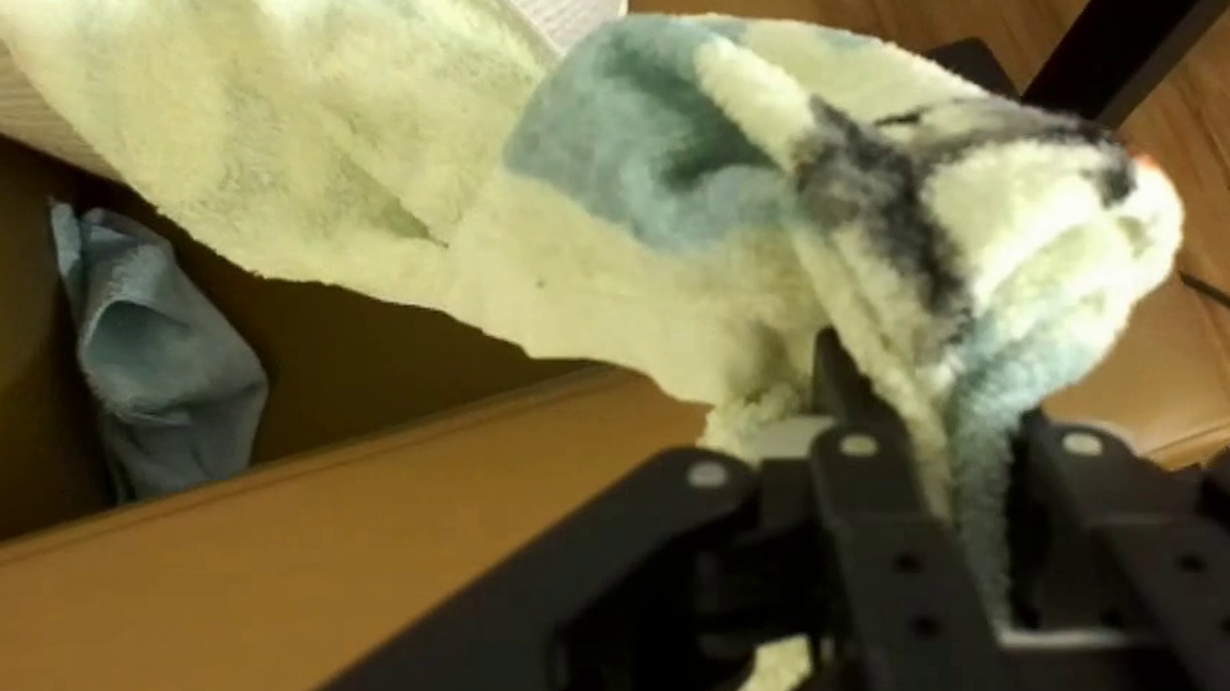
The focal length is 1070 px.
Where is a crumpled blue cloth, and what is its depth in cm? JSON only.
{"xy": [166, 355], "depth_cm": 59.8}
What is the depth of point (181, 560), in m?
0.379
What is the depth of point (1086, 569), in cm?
11.2
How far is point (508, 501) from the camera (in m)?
0.397
